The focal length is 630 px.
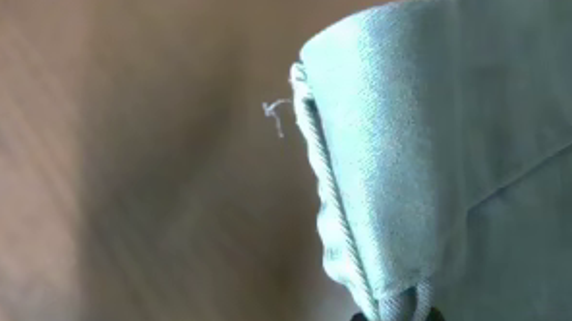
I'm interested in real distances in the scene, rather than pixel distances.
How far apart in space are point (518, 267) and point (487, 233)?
1.2cm

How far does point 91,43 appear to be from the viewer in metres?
0.253

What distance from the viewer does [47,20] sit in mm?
265

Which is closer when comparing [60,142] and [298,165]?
[298,165]

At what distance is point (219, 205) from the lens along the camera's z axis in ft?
0.710

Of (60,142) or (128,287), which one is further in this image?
(60,142)

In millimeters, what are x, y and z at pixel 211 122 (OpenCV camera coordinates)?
(-24, -13, 221)

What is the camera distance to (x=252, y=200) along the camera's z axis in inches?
8.26

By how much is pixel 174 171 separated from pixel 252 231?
38 millimetres

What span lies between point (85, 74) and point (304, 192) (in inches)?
4.15

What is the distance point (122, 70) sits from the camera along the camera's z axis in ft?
0.800

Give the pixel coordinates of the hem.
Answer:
[364, 173]

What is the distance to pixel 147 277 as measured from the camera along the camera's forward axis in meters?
0.229

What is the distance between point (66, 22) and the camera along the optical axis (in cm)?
26.0

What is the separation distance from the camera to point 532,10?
0.161m

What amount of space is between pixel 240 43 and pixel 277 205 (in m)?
0.058

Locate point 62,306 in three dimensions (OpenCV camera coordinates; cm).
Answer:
(-7.9, 5.2, 24.6)

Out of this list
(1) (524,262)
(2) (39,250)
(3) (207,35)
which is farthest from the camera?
(2) (39,250)
